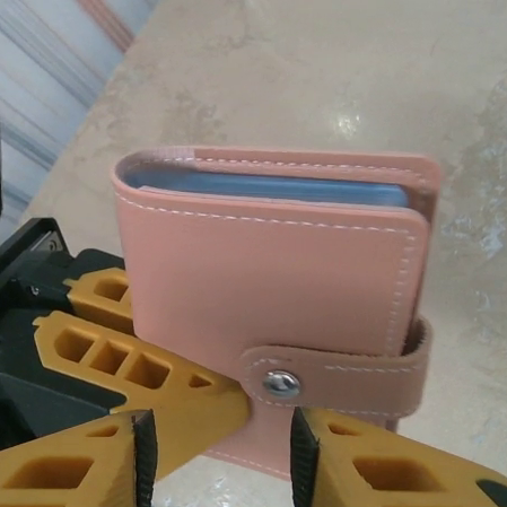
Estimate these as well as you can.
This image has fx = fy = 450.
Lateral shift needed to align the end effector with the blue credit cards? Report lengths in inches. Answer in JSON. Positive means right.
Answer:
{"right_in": 0.3}
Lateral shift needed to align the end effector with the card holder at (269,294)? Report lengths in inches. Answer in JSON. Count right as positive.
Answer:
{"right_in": 0.4}
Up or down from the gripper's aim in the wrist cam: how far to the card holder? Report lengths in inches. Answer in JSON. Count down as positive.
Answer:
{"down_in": -0.8}
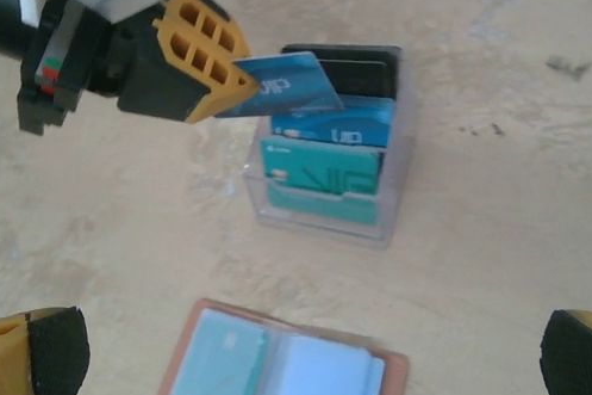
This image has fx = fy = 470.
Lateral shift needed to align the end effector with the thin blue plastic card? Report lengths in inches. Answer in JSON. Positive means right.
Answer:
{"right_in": -0.5}
